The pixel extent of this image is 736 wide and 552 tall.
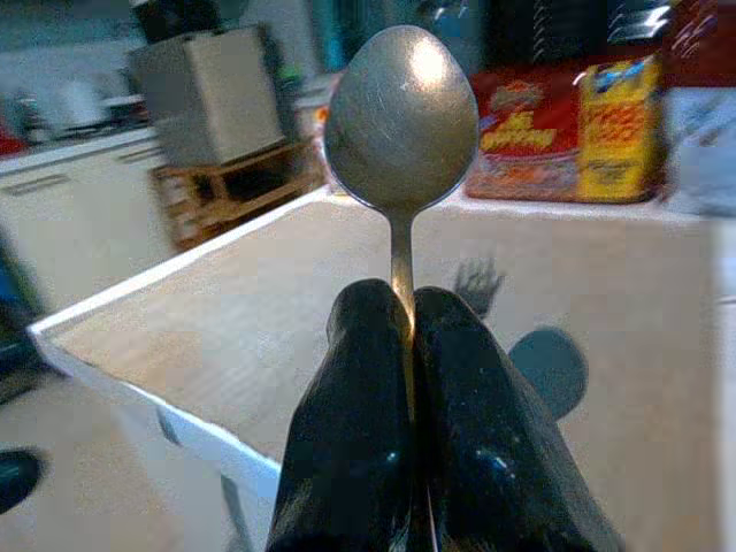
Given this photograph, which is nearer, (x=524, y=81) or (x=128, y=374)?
(x=128, y=374)

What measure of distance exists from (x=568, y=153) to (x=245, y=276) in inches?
12.15

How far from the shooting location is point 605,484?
0.560ft

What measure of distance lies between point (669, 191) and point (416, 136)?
14.07 inches

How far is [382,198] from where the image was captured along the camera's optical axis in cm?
12.1

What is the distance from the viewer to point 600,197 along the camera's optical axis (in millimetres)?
418

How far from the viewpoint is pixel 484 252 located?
0.37 metres

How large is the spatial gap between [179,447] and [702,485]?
9.45 inches

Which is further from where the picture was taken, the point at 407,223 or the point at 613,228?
the point at 613,228

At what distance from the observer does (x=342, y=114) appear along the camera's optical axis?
119 millimetres

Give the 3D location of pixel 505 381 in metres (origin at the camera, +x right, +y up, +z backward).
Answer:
(0.019, -0.015, -0.064)

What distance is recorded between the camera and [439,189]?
0.397 ft

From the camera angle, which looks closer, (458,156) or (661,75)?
(458,156)

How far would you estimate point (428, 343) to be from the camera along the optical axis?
0.248ft

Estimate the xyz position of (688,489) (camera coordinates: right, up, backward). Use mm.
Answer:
(113, -77, -164)

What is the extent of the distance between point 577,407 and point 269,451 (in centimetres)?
13.9

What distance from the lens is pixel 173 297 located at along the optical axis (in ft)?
1.29

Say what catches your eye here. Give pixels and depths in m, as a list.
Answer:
- spoon [401, 121]: 0.117 m
